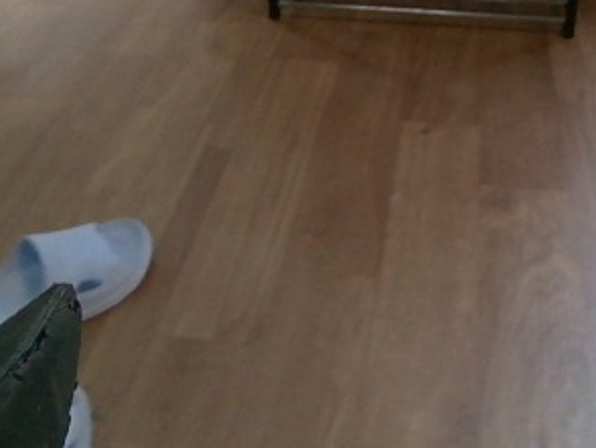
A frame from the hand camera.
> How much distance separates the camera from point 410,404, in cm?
70.1 centimetres
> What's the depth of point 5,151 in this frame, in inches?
40.1 inches
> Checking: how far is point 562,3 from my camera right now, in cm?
131.4 centimetres
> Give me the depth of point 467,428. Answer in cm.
68.1 centimetres
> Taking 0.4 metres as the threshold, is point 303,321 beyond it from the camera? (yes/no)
Yes
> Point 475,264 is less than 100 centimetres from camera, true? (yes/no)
Yes
